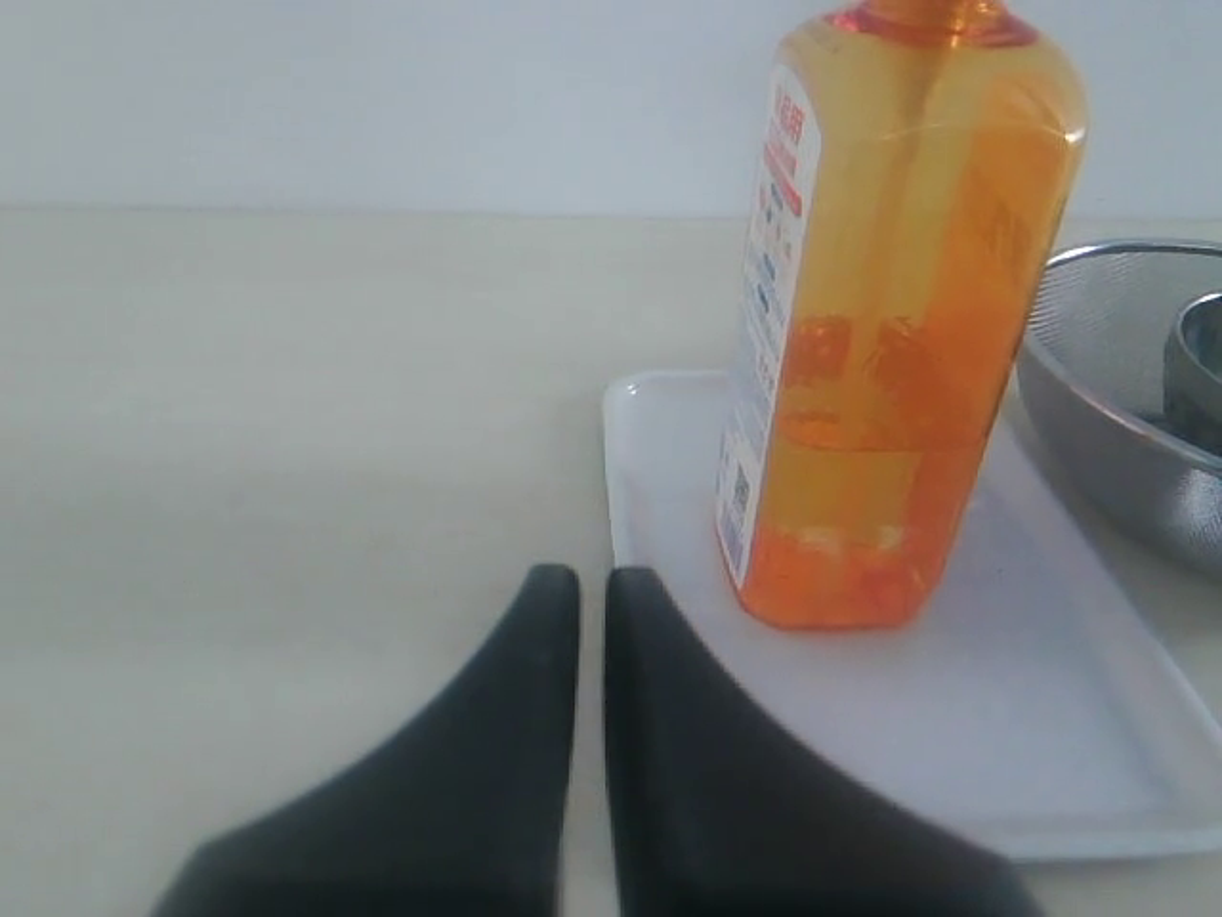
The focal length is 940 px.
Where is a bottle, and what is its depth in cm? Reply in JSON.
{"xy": [927, 132], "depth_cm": 24.9}
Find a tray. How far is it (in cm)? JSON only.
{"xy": [1024, 717], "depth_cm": 32.9}
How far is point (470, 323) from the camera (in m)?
0.543
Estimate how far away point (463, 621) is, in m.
0.356
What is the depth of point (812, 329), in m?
0.282
